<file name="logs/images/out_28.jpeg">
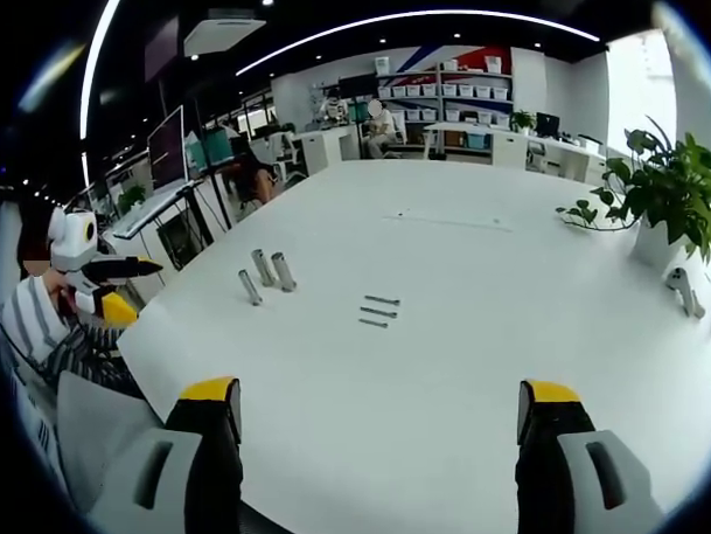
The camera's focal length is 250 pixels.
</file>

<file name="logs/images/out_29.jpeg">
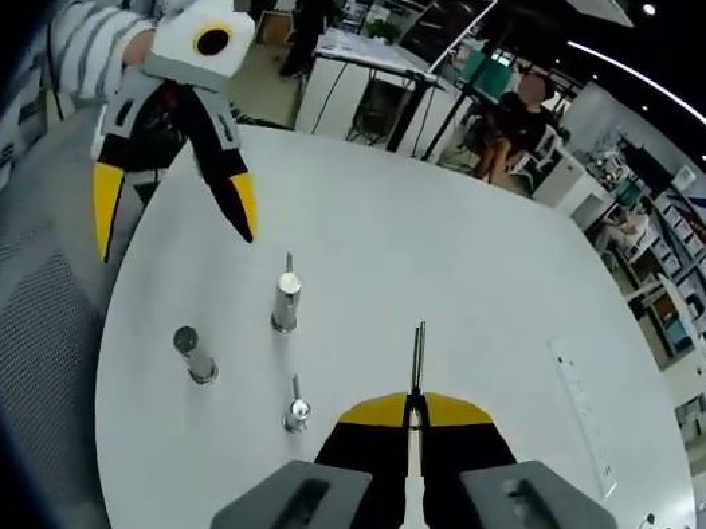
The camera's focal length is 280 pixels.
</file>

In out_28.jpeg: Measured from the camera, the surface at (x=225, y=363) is 28.2 cm away.
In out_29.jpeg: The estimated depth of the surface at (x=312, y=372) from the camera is 23.7 cm.
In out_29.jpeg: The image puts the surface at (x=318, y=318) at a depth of 27.4 cm.
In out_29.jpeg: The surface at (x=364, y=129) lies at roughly 220.9 cm from the camera.
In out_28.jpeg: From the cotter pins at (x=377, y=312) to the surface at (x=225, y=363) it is 22.1 cm.
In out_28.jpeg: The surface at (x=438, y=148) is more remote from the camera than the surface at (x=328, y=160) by 114.2 cm.
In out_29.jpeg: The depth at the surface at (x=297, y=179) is 40.5 cm.
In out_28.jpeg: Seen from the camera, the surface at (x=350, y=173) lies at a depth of 92.7 cm.
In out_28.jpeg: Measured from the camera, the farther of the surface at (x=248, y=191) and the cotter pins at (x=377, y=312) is the surface at (x=248, y=191).
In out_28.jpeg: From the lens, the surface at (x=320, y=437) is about 19.7 cm away.
